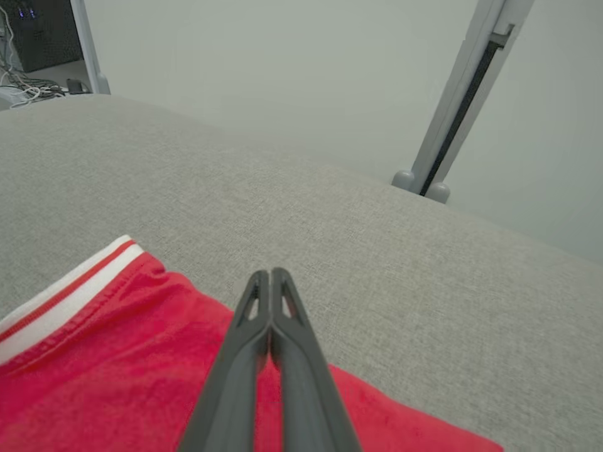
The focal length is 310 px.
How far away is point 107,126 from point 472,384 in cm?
47.5

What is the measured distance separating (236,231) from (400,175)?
52.3cm

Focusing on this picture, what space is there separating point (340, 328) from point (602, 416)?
150 mm

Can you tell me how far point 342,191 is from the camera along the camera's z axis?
0.333 m

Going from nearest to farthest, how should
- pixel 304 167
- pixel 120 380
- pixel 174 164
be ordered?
pixel 120 380 → pixel 174 164 → pixel 304 167

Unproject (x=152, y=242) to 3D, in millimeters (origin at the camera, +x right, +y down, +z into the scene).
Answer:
(-113, 12, 224)

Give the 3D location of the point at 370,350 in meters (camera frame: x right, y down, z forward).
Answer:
(0.040, 0.073, 0.181)

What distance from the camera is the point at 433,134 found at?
634 mm

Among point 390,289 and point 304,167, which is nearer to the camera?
point 390,289

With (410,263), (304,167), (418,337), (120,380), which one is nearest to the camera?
(120,380)

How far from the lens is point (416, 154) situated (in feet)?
2.178

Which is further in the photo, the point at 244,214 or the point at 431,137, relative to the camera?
the point at 431,137

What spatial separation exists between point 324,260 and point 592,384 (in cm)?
17.6

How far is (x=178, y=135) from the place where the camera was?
15.78 inches

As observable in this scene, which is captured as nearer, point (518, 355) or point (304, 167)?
point (518, 355)

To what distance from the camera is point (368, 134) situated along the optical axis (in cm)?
68.5

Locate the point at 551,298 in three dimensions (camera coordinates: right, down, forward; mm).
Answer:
(187, 55, 247)

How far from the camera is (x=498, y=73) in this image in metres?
0.542

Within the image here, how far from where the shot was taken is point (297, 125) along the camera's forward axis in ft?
2.455

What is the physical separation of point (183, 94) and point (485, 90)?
2.349 ft

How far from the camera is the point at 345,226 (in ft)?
0.910

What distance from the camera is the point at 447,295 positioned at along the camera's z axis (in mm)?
228

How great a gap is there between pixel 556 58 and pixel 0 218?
0.720m
